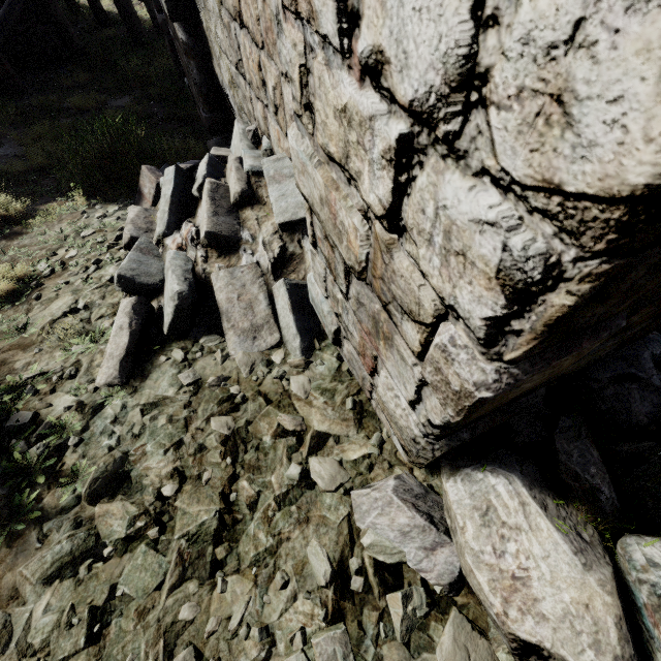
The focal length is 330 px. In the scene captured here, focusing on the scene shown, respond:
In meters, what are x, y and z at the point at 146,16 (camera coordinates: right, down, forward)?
(-7.50, -12.79, 13.44)

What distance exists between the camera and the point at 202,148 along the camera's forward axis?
500cm

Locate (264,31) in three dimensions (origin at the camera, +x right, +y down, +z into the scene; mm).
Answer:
(-441, -2009, 2221)

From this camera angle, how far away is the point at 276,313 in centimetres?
254

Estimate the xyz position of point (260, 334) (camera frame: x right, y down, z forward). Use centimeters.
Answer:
(-50, 3, 238)

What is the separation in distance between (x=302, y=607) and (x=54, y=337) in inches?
101

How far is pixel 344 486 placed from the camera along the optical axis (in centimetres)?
171

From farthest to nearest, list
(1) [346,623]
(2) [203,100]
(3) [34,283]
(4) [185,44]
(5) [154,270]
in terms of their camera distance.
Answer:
1. (2) [203,100]
2. (4) [185,44]
3. (3) [34,283]
4. (5) [154,270]
5. (1) [346,623]

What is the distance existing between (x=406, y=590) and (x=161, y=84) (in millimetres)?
11779

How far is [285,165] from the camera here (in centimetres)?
282

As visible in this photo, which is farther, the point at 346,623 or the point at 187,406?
the point at 187,406

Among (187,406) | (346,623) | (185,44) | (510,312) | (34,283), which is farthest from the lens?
(185,44)

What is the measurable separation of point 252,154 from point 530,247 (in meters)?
3.40

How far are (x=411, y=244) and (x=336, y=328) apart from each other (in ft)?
4.01

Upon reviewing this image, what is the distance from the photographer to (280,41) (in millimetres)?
2045

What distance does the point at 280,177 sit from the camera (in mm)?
2787

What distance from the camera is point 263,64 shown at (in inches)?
98.7

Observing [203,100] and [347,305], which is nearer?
[347,305]

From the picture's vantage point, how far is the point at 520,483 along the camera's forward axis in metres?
1.34

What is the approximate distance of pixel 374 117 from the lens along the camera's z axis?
82 cm

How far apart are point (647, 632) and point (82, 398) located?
2.91 metres

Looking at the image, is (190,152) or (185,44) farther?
(190,152)
